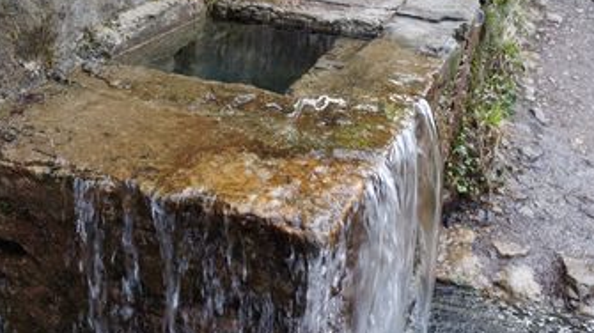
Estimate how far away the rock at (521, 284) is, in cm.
429.3
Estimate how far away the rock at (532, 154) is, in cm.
525.8
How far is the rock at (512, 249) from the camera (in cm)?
446.5
